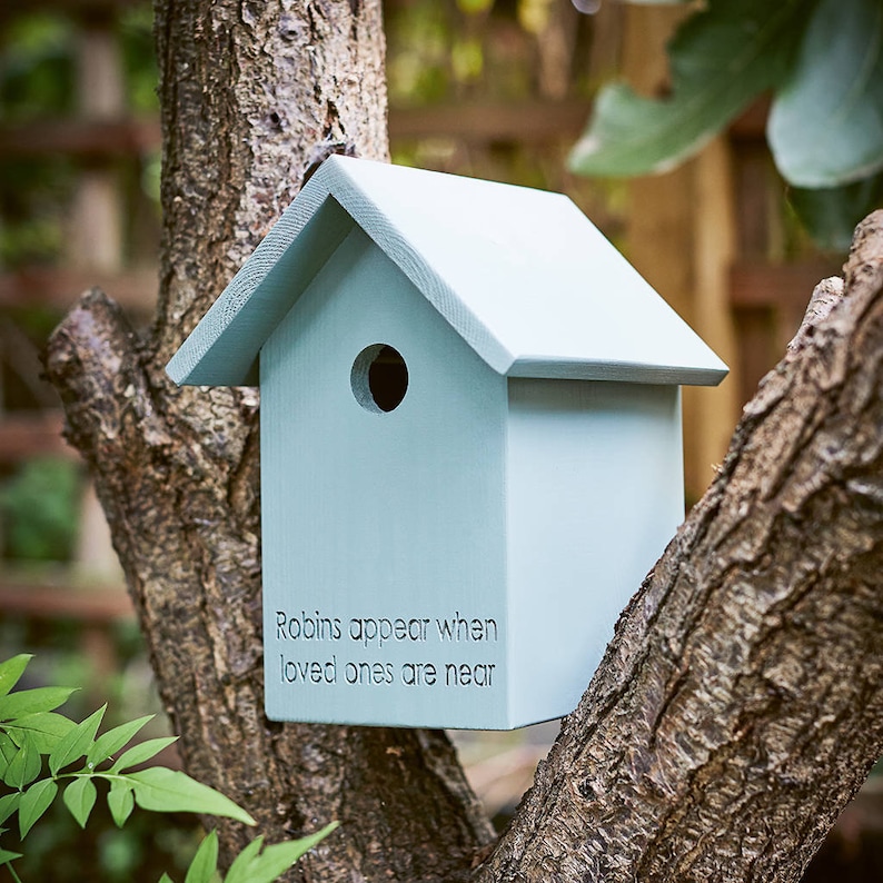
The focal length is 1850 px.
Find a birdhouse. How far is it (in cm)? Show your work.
Location: (448, 445)
Endpoints: (435, 174), (462, 725)
Apparent span = √((462 - 435)² + (725 - 174)²) = 552 px
Physical span ≈ 24.0 cm
Distance = focal length × physical span / apparent span = 1850 × 24.0 / 552 = 80.4 cm
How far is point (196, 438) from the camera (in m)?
0.90
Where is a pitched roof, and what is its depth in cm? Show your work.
Location: (465, 276)
Endpoints: (251, 258), (723, 365)
Apparent span = √((723 - 251)² + (365 - 258)²) = 484 px
Physical span ≈ 21.3 cm
Distance = focal length × physical span / apparent span = 1850 × 21.3 / 484 = 81.4 cm
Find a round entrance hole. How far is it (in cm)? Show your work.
Location: (379, 378)
Endpoints: (378, 344), (379, 413)
Apparent span = √((379 - 378)² + (413 - 344)²) = 69 px
Physical span ≈ 3.3 cm
Distance = focal length × physical span / apparent span = 1850 × 3.3 / 69 = 88.5 cm
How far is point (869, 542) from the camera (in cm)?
66.0
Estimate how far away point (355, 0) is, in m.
0.91
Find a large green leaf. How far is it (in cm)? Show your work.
Location: (181, 795)
Endpoints: (126, 776), (254, 820)
Apparent span = √((254 - 126)² + (820 - 776)²) = 135 px
Physical span ≈ 4.9 cm
Distance = focal length × physical span / apparent span = 1850 × 4.9 / 135 = 67.1 cm
